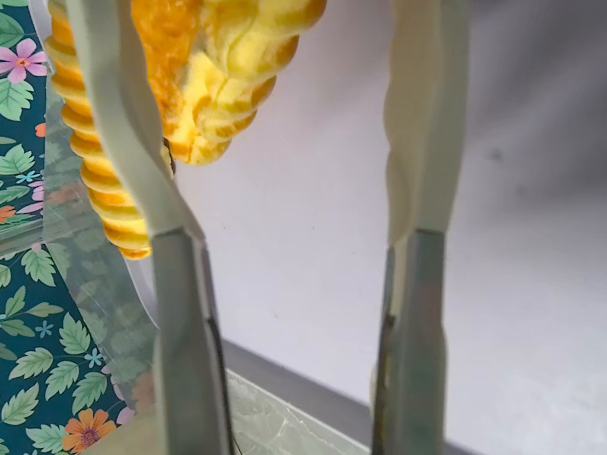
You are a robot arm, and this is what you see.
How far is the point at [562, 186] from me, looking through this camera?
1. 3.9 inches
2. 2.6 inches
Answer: 1
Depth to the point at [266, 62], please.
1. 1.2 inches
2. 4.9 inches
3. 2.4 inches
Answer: 2
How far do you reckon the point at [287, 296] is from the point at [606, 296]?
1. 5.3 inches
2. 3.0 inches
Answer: 1
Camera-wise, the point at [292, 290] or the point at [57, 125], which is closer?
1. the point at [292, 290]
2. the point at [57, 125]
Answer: 1
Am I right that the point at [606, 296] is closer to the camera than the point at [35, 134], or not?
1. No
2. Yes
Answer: 2
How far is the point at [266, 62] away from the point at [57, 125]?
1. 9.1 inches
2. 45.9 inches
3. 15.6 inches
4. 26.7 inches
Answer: 3
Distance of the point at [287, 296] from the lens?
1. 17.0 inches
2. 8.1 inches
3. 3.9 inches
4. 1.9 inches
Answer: 2
